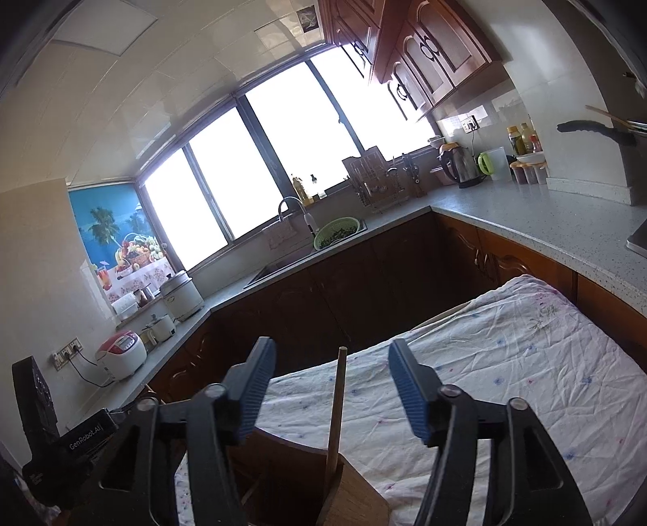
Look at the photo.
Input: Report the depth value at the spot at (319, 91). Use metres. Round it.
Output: 1.60
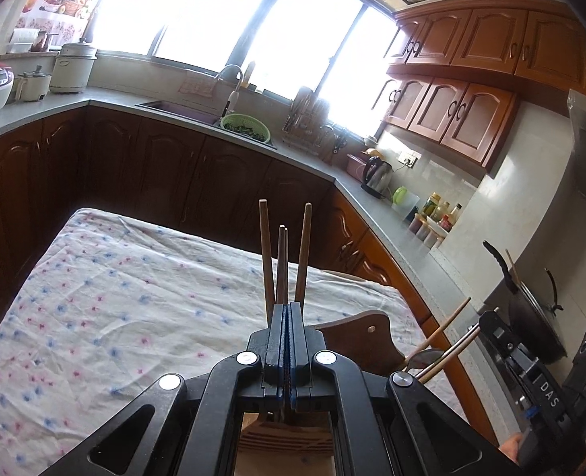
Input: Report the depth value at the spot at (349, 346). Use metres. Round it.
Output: 0.18
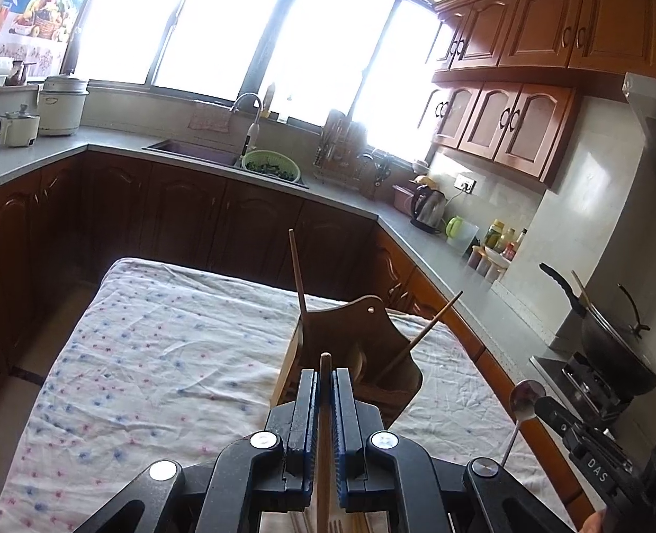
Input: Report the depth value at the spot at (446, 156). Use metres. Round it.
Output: 2.07
